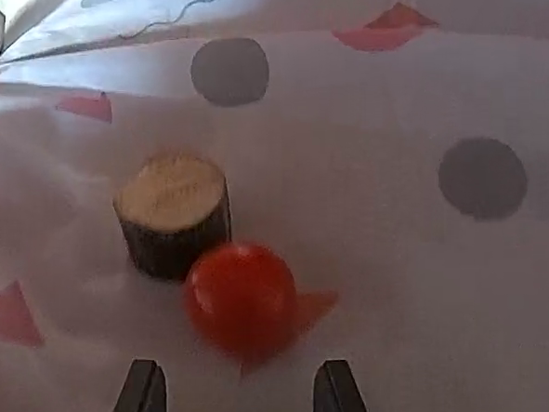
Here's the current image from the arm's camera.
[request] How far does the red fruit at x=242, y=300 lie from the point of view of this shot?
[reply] roughly 14.3 cm
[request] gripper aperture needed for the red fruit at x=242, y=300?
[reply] roughly 2.9 cm
